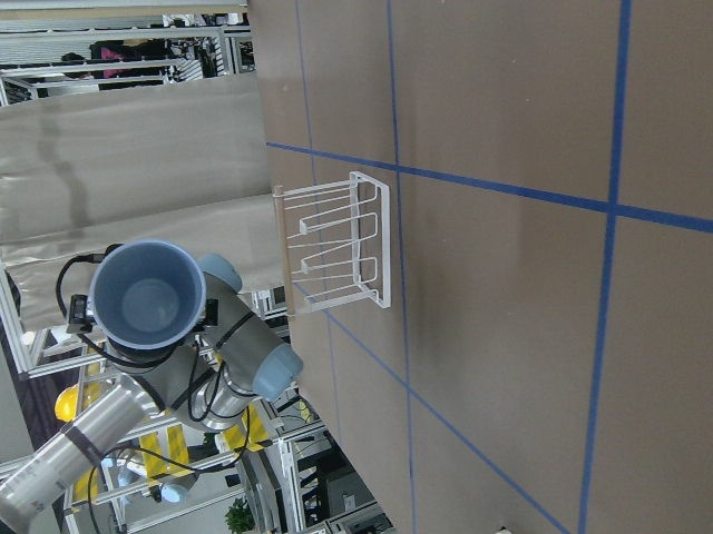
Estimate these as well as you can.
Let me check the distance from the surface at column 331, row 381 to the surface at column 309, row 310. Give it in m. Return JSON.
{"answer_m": 0.51}
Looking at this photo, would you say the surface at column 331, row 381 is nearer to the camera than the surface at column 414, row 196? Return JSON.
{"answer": false}
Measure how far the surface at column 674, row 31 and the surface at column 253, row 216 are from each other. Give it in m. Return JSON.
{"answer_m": 1.85}
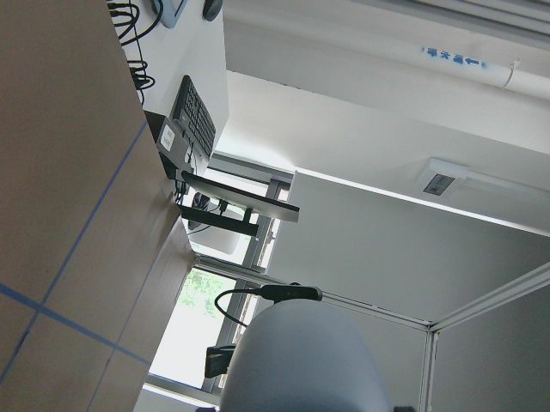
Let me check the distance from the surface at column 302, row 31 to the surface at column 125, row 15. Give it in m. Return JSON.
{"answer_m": 1.90}
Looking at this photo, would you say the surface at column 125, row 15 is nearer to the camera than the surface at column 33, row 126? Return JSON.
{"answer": false}
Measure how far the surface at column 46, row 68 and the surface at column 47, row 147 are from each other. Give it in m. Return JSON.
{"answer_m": 0.11}
